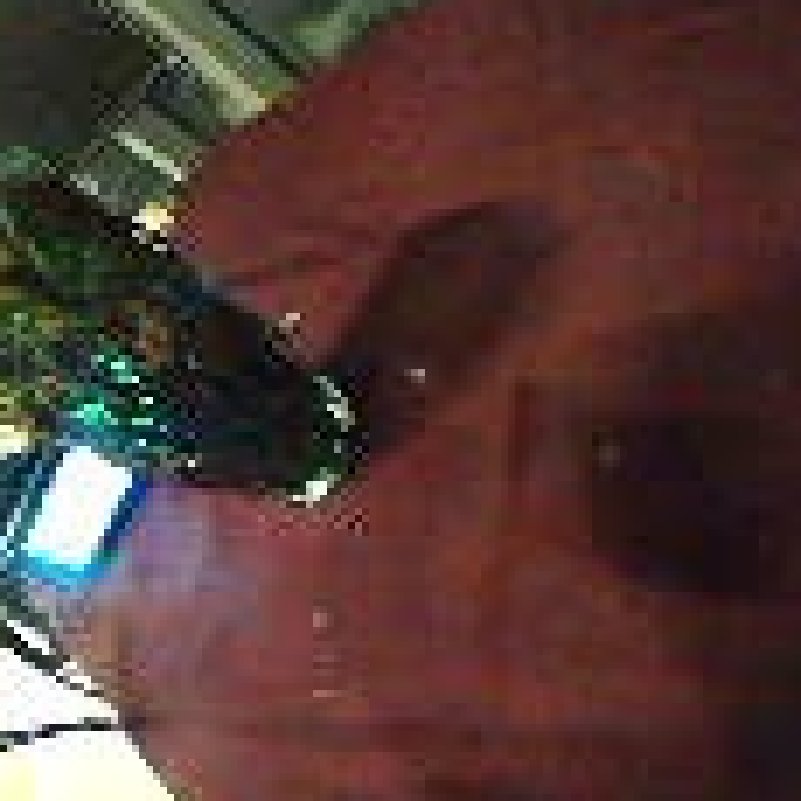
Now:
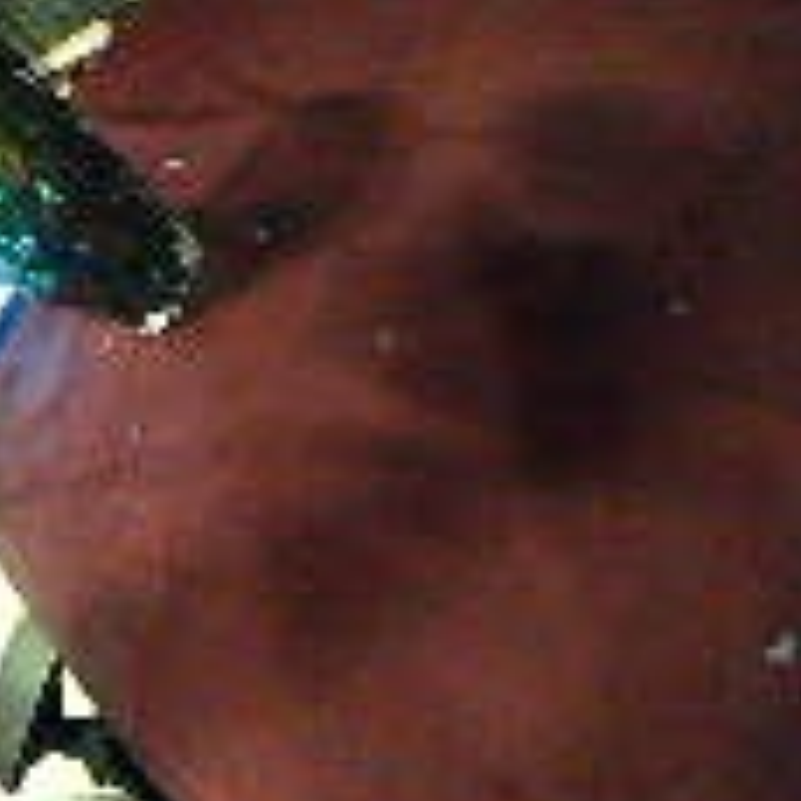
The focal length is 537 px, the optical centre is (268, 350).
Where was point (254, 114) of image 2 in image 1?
[355, 253]
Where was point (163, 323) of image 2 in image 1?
[324, 491]
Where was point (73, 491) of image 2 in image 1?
[247, 686]
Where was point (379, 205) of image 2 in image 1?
[534, 312]
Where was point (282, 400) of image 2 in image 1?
[491, 545]
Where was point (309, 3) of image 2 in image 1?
[376, 136]
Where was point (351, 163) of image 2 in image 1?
[485, 277]
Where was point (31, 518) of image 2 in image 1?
[198, 721]
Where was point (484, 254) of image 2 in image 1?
[670, 334]
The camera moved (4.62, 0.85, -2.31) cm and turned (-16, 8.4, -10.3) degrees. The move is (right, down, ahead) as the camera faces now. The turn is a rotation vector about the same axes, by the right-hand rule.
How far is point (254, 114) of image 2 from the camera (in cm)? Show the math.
Same point in image 1: (355, 253)
Lens distortion: too large to triangulate
Estimated depth ~ 42.1 cm
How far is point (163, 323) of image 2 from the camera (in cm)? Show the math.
Same point in image 1: (324, 491)
Lens distortion: small
With the camera's turn undone = (324, 491) rotated by (16, -8.4, 10.3) degrees = (232, 339)
Parallax in x = 232 - 163 = 69 px
Pixels from centre = 232 - 268 = -36 px
Depth = (focal length * move right - pixels from centre * move ahead) / parallax = (537 * 4.62 - (-36) * (-2.31)) / 69 = (2480.94 - 83.16) / 69 = 2397.78 / 69 = 34.8 cm
